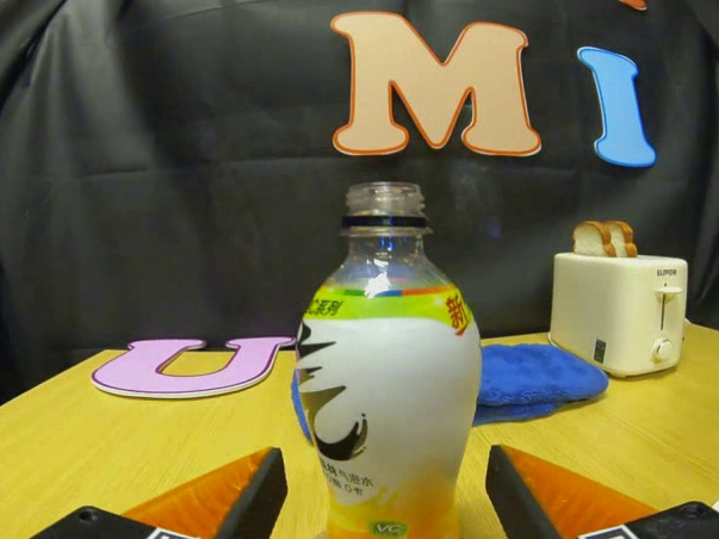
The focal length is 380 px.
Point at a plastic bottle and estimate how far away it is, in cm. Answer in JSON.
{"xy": [390, 346], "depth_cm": 10.0}
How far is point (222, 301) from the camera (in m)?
0.612
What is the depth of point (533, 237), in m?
0.633
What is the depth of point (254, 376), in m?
0.479
